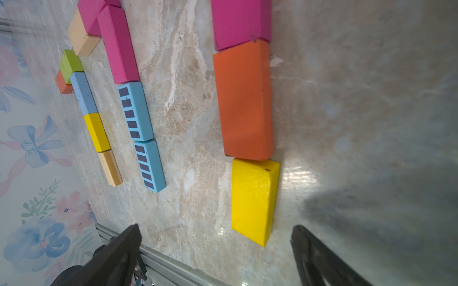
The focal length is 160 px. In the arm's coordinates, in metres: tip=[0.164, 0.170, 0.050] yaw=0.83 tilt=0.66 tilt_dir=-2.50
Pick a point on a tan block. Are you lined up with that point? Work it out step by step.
Tan block: pixel (85, 42)
Spot straight below the gripper: (244, 206)
Error right in the picture ≈ -0.224 m
Error up in the picture ≈ 0.120 m
Picture right, in the arm's axes = (cos(yaw), sin(yaw)) = (cos(0.83), sin(0.83)) = (0.675, 0.738)
Picture up, in the arm's axes = (-sin(yaw), cos(yaw)) = (-0.738, 0.675)
Move = error right × picture right + error up × picture up = -0.224 × (0.675, 0.738) + 0.120 × (-0.738, 0.675) = (-0.240, -0.084) m
Target = tip + move = (0.164, 0.170) + (-0.240, -0.084) = (-0.076, 0.086) m
Distance to move = √((-0.240)² + (-0.084)²) = 0.254 m
Lined up (within 0.02 m)? 0.254 ≥ 0.02, so no
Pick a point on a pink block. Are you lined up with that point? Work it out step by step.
Pink block: pixel (242, 18)
Spot straight below the gripper: (244, 206)
Error right in the picture ≈ -0.007 m
Error up in the picture ≈ 0.108 m
Picture right, in the arm's axes = (cos(yaw), sin(yaw)) = (cos(0.83), sin(0.83)) = (0.675, 0.738)
Picture up, in the arm's axes = (-sin(yaw), cos(yaw)) = (-0.738, 0.675)
Move = error right × picture right + error up × picture up = -0.007 × (0.675, 0.738) + 0.108 × (-0.738, 0.675) = (-0.084, 0.068) m
Target = tip + move = (0.164, 0.170) + (-0.084, 0.068) = (0.080, 0.238) m
Distance to move = √((-0.084)² + 0.068²) = 0.108 m
Lined up (within 0.02 m)? 0.108 ≥ 0.02, so no
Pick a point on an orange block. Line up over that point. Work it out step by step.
Orange block: pixel (242, 63)
Spot straight below the gripper: (244, 206)
Error right in the picture ≈ -0.005 m
Error up in the picture ≈ 0.089 m
Picture right, in the arm's axes = (cos(yaw), sin(yaw)) = (cos(0.83), sin(0.83)) = (0.675, 0.738)
Picture up, in the arm's axes = (-sin(yaw), cos(yaw)) = (-0.738, 0.675)
Move = error right × picture right + error up × picture up = -0.005 × (0.675, 0.738) + 0.089 × (-0.738, 0.675) = (-0.069, 0.056) m
Target = tip + move = (0.164, 0.170) + (-0.069, 0.056) = (0.095, 0.226) m
Distance to move = √((-0.069)² + 0.056²) = 0.089 m
Lined up before moving (within 0.02 m)? 0.089 ≥ 0.02, so no
